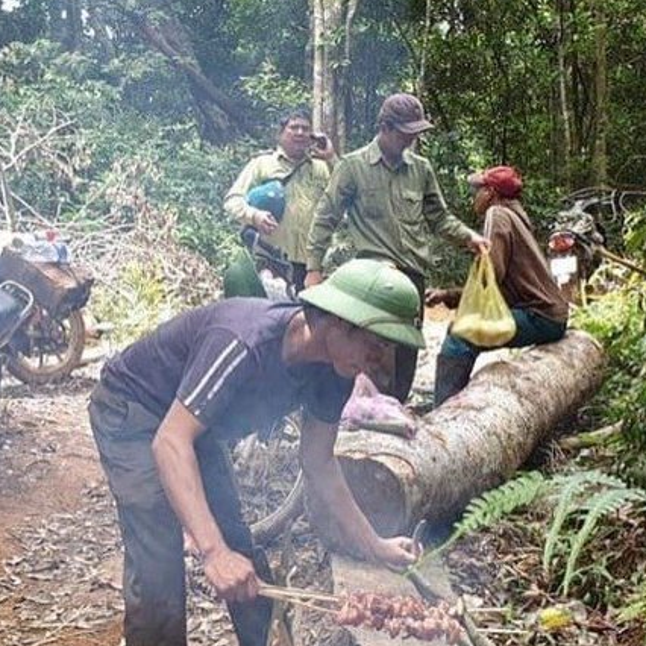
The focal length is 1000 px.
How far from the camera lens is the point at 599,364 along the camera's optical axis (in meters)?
4.22

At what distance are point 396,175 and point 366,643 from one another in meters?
1.94

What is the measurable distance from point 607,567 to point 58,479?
2091 millimetres

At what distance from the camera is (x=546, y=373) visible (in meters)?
3.81

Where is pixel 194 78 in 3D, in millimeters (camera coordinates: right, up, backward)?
(-700, 1338, -5479)

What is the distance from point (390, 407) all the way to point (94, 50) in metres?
4.08

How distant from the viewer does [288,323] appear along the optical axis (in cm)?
176

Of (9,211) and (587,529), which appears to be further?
(9,211)

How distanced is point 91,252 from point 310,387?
347 cm

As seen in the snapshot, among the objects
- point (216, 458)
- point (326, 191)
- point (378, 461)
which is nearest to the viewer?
point (216, 458)

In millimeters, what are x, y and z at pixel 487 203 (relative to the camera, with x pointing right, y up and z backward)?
(615, 445, -3744)

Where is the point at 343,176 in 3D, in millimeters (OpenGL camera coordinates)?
(73, 524, -3590)

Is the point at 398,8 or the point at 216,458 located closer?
the point at 216,458

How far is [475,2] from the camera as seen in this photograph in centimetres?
476

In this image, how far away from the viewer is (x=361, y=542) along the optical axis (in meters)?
2.05

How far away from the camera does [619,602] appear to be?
2371 mm

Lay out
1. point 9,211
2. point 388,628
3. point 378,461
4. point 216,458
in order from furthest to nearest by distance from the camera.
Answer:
point 9,211, point 378,461, point 216,458, point 388,628

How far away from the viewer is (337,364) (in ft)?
5.63

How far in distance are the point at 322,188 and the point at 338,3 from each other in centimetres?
123

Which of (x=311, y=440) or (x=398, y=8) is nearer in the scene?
(x=311, y=440)

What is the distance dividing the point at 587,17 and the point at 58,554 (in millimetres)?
3351

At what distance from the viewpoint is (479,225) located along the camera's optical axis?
4.92 m

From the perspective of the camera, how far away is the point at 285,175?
3987 millimetres
